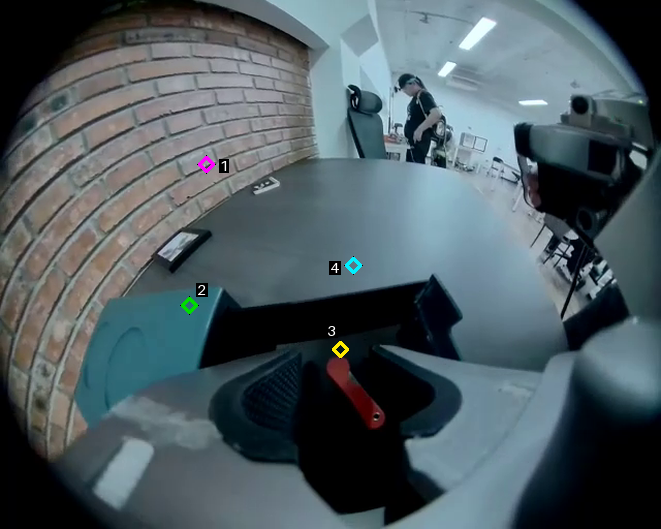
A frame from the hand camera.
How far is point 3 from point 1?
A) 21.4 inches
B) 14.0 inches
A
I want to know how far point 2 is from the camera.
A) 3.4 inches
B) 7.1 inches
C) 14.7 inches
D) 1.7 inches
A
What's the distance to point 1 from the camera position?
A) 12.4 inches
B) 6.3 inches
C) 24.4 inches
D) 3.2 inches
A
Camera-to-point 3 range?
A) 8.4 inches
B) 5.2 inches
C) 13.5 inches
B
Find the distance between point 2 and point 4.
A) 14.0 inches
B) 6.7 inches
B
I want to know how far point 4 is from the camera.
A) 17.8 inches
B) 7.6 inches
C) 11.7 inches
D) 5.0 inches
B
